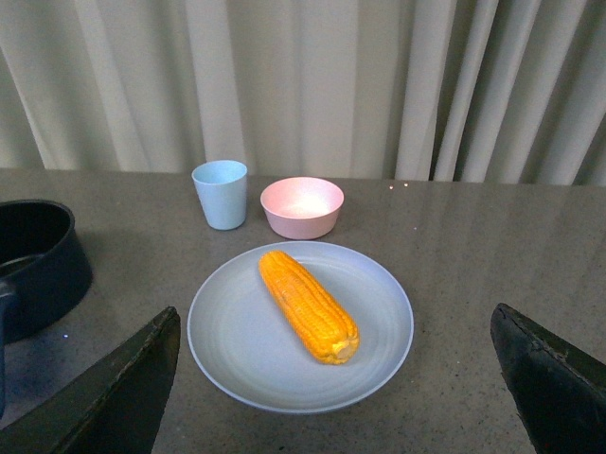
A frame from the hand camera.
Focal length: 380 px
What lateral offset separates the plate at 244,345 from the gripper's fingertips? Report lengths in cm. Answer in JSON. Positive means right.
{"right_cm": -6.7}
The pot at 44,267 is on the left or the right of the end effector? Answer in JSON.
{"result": "left"}
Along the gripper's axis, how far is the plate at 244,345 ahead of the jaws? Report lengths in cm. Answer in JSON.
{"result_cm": 19.2}
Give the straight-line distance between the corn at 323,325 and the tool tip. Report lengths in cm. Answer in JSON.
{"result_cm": 24.8}
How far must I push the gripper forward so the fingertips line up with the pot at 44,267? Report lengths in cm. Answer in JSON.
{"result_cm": 23.7}
